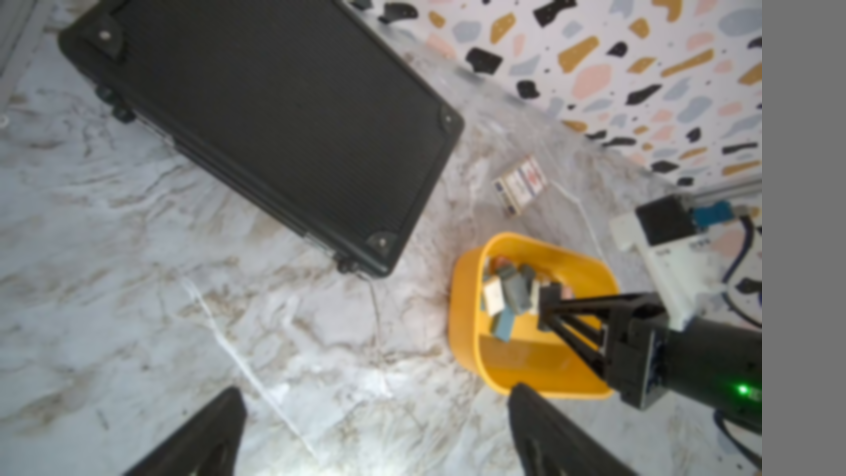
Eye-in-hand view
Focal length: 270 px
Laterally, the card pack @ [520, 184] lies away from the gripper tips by twenty-one centimetres right.
